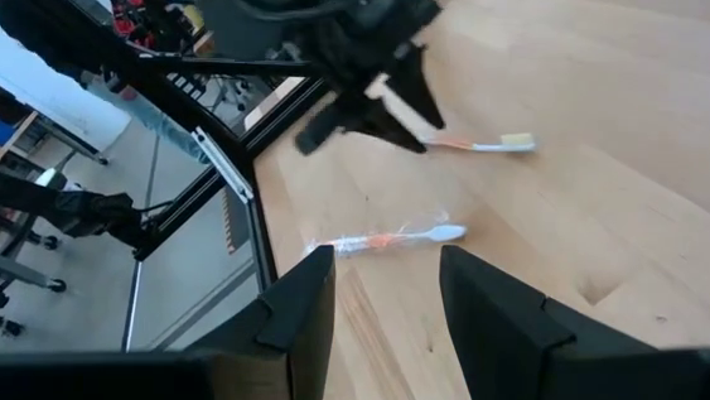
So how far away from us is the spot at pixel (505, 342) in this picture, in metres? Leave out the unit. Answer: 0.07
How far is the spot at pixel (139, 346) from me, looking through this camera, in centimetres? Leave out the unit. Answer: 228
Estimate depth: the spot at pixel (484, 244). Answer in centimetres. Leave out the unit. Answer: 35
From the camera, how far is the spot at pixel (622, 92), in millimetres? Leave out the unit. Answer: 348
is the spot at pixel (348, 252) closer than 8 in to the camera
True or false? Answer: False.
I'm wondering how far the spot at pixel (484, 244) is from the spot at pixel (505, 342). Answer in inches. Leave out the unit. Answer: 11
